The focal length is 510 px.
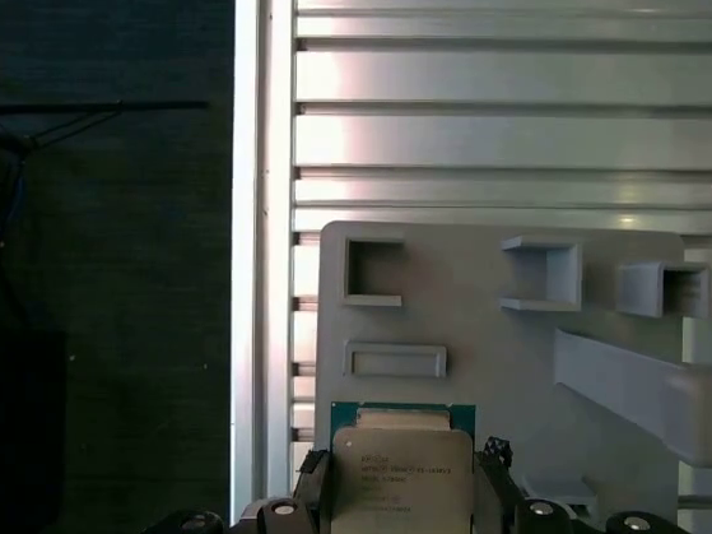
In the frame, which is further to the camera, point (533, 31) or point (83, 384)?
point (83, 384)

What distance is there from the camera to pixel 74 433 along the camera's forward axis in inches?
45.49

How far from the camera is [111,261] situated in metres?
1.166

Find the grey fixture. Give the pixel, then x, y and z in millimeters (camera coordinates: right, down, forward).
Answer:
(474, 338), at (71, 42, 298)

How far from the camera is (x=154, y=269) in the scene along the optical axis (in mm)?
1161

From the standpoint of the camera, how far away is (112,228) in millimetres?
1168

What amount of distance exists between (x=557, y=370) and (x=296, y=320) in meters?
0.159

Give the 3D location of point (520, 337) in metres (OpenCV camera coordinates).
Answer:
(0.098, 0.042, 0.297)

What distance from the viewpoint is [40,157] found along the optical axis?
1.181 m

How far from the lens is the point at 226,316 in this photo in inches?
45.26

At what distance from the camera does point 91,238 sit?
1170 millimetres

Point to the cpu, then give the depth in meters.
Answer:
[404, 482], 0.152 meters

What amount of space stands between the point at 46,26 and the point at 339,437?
141.4cm

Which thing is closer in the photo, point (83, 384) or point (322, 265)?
point (322, 265)

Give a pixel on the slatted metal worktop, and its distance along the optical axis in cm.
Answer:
(538, 82), 30.5 cm

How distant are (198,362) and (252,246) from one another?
918 mm

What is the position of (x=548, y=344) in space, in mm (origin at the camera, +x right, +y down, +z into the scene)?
(114, 46, 296)

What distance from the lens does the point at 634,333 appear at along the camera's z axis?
0.296 meters

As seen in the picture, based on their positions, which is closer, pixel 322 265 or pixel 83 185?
pixel 322 265

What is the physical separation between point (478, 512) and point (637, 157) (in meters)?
0.252
